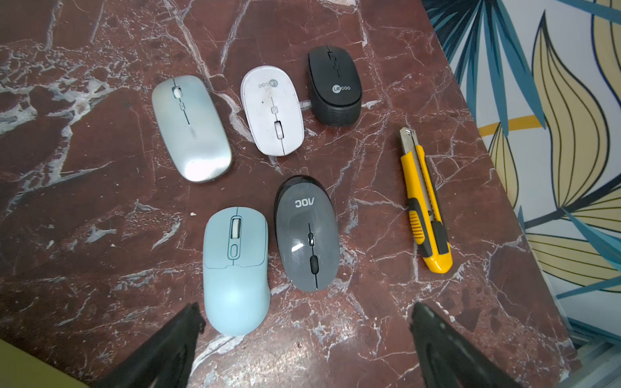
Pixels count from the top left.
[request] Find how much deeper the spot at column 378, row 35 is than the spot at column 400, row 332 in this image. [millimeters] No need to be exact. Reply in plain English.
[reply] In this image, the spot at column 378, row 35 is behind the spot at column 400, row 332 by roughly 67 millimeters.
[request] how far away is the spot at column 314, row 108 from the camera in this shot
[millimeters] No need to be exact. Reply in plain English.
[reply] The image puts the spot at column 314, row 108 at a depth of 252 millimeters.
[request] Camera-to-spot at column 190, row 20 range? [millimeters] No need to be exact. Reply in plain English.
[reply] The spot at column 190, row 20 appears at a camera distance of 262 millimeters.
